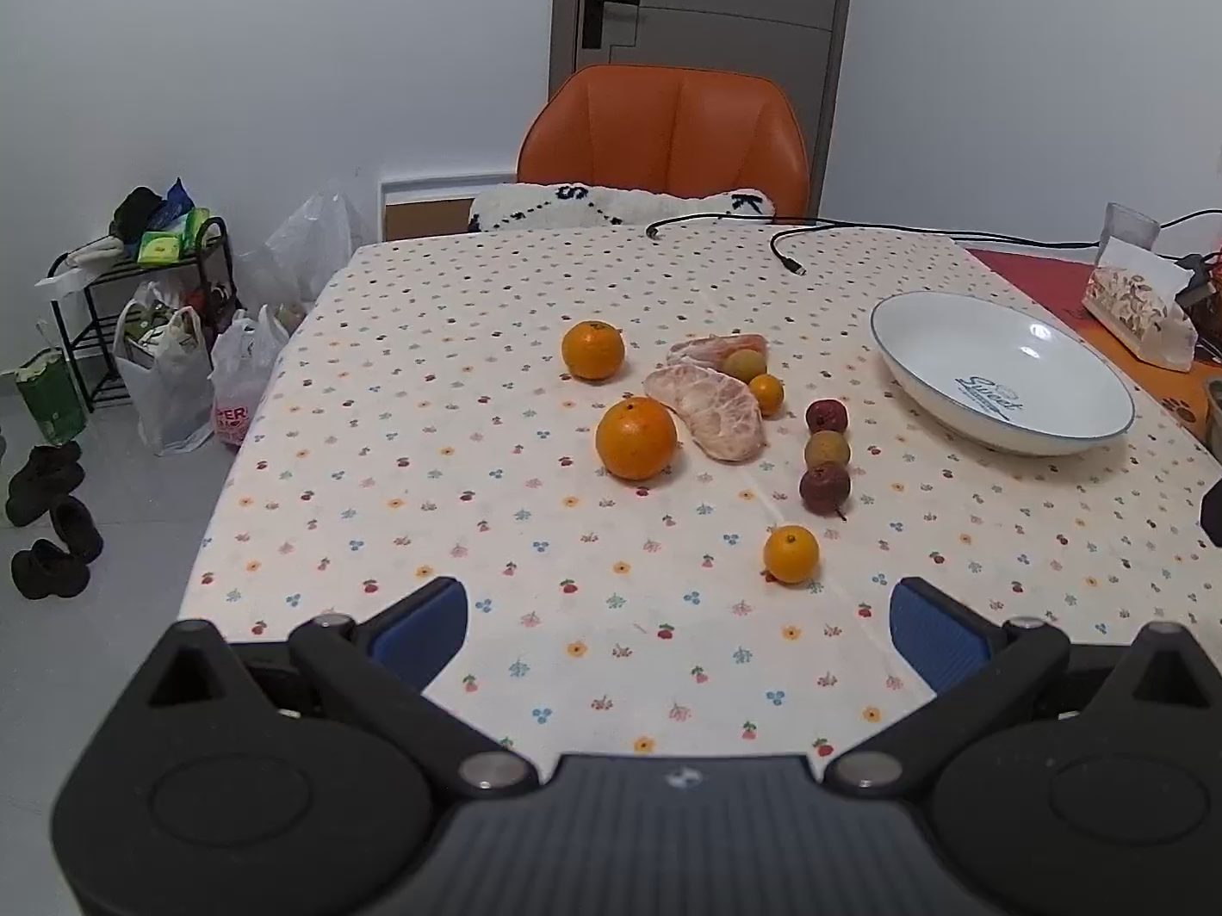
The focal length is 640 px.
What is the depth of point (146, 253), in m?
1.232
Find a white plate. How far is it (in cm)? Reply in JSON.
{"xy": [997, 374], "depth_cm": 45.3}
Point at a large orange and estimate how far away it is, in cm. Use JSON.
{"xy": [634, 440], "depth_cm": 31.2}
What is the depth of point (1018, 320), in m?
0.477
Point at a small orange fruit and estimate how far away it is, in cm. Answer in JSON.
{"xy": [595, 350], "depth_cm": 38.9}
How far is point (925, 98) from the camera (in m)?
1.393
